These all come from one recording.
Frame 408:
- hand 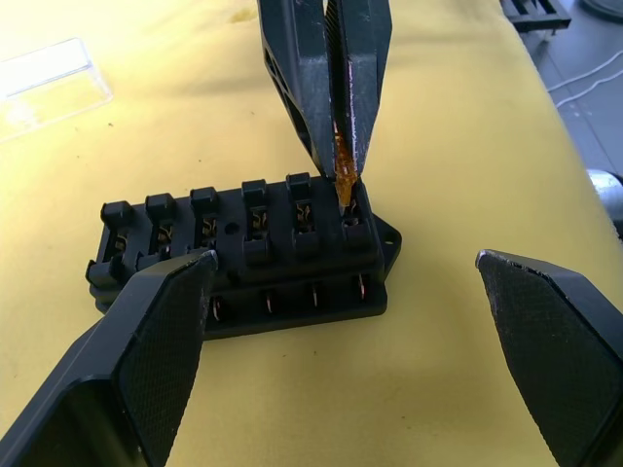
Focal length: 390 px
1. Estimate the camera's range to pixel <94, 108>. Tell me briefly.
About 216 millimetres.
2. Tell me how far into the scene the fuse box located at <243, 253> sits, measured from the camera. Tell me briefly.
Looks like 111 millimetres.
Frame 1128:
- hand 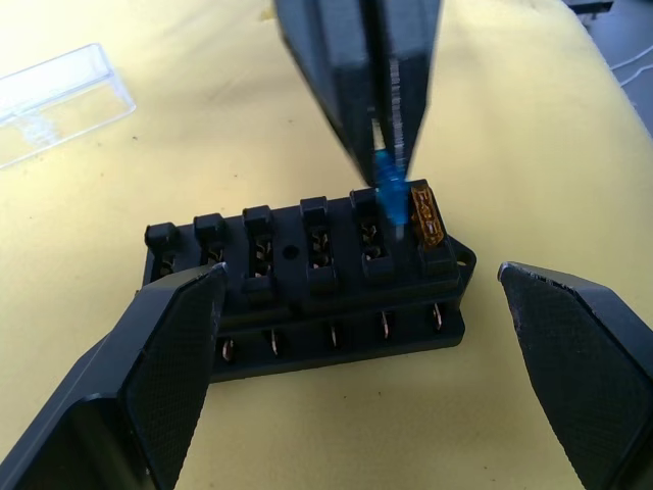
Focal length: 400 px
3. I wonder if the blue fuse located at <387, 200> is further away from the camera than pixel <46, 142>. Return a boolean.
False
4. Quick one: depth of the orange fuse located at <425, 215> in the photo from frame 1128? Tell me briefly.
108 millimetres or so.
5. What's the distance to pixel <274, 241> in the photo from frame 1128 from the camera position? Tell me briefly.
121 millimetres or so.
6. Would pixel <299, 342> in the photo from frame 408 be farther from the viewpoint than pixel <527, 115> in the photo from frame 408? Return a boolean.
False
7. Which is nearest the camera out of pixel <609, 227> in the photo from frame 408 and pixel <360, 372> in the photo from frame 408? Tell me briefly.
pixel <360, 372> in the photo from frame 408
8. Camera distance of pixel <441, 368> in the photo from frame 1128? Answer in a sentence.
Its depth is about 122 millimetres.
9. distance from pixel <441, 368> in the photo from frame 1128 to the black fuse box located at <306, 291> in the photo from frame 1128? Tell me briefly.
Approximately 49 millimetres.
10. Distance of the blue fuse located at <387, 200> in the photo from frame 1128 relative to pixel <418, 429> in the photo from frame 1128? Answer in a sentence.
That's roughly 65 millimetres.
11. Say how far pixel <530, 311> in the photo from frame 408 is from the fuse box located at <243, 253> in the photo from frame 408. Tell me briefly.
Roughly 73 millimetres.
